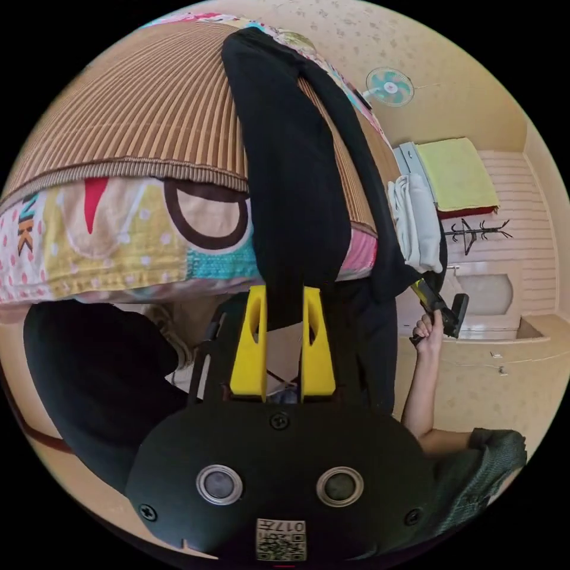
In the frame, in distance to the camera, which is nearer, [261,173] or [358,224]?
[261,173]

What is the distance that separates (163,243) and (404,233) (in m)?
0.637

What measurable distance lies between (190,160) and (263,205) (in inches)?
2.64

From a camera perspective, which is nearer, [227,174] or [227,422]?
[227,422]

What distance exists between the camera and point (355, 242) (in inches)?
10.12

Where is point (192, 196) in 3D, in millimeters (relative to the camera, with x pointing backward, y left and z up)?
(-91, 64, 63)

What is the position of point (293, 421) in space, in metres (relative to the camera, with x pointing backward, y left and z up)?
(-0.045, -0.002, -0.043)

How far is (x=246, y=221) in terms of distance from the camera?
13.0 cm

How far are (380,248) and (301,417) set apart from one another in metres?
0.346

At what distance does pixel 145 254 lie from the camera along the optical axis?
0.085 m

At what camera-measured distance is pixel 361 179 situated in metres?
0.277

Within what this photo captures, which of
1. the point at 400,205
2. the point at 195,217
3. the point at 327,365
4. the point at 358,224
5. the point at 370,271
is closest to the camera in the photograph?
the point at 327,365

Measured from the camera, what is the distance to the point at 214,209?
0.107 metres

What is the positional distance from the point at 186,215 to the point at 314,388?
0.123 m

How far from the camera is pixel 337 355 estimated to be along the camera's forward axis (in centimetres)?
7.3

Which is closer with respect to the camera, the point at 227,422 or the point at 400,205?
the point at 227,422

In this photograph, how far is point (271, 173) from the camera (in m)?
0.126

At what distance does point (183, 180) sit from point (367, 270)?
0.355 m

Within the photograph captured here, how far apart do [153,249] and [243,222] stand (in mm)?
71

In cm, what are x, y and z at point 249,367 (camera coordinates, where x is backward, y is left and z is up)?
(-6.8, 1.7, -3.4)

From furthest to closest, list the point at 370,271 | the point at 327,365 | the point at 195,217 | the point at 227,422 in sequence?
the point at 370,271
the point at 195,217
the point at 327,365
the point at 227,422

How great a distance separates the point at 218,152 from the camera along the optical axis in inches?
3.74

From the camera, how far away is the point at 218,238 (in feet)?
0.383
